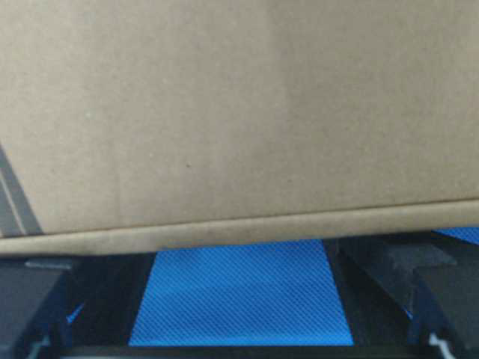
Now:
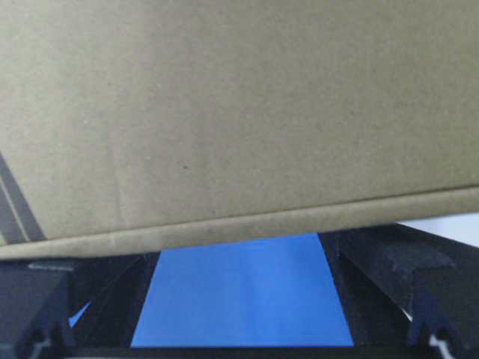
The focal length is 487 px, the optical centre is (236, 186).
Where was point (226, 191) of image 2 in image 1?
moved
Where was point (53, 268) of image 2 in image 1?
moved
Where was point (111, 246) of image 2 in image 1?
moved
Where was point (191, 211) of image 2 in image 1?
moved
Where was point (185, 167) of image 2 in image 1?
moved
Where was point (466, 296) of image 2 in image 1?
on the gripper
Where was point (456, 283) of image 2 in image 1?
on the gripper
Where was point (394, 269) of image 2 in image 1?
on the gripper
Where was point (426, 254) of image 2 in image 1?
on the gripper
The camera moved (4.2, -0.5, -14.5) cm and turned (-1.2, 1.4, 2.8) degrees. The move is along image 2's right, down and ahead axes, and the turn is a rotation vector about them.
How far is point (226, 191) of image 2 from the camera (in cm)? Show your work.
Match in image 1: it moved, so can't triangulate
Depth by eye ≈ 9.4 cm
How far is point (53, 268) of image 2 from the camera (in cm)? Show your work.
Match in image 1: it moved, so can't triangulate
Depth by eye ≈ 9.4 cm
